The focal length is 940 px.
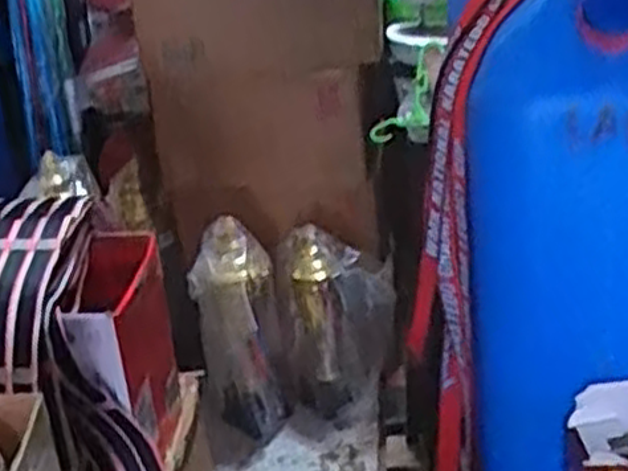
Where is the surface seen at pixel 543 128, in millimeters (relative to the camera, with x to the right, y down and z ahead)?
(141, -66, 580)

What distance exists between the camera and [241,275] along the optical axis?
1.886 metres

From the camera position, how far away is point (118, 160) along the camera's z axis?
2.339 metres

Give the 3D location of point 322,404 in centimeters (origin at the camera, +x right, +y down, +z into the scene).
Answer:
(1.8, 36.8, 206.8)

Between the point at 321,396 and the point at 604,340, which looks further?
the point at 321,396

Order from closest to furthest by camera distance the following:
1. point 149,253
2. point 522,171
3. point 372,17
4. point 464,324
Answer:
point 522,171 < point 464,324 < point 149,253 < point 372,17

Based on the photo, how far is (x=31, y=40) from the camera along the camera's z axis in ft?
7.576

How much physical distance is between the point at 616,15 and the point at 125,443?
0.970 m

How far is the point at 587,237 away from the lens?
0.616 m

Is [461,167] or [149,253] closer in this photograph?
[461,167]

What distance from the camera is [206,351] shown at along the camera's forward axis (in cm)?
200.1

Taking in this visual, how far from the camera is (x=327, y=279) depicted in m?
1.940

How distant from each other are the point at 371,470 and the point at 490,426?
1.215 meters

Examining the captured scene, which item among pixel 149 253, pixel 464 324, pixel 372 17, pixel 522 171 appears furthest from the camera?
pixel 372 17

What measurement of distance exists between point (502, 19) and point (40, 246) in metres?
0.801

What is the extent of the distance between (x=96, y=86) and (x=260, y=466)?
941 mm

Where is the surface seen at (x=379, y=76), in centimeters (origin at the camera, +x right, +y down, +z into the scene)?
(13.5, -32.8, 193.1)

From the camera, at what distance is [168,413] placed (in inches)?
56.50

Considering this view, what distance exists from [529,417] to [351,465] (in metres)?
1.270

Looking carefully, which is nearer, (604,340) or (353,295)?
(604,340)

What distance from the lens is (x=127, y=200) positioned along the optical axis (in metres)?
2.036

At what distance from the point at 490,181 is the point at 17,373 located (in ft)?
2.424

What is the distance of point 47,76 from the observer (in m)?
2.541
